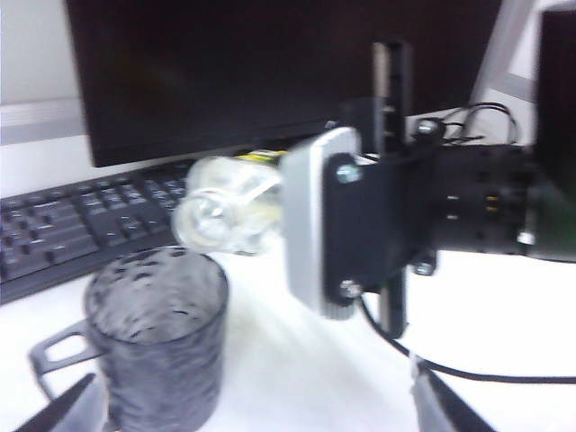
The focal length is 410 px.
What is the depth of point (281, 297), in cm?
36.2
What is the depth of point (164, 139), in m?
0.383
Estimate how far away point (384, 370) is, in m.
0.312
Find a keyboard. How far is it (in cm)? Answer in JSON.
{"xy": [82, 226], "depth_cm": 37.5}
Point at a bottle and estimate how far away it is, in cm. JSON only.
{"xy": [226, 217], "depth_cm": 20.3}
